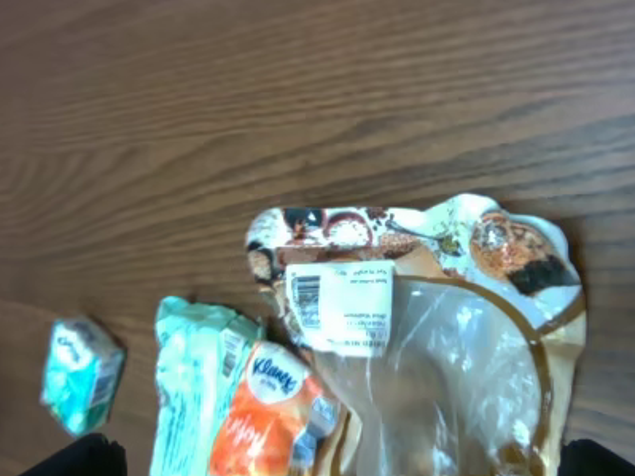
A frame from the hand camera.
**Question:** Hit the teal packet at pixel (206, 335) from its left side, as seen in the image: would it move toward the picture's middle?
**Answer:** yes

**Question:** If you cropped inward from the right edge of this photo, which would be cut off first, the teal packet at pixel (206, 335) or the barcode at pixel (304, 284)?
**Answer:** the barcode

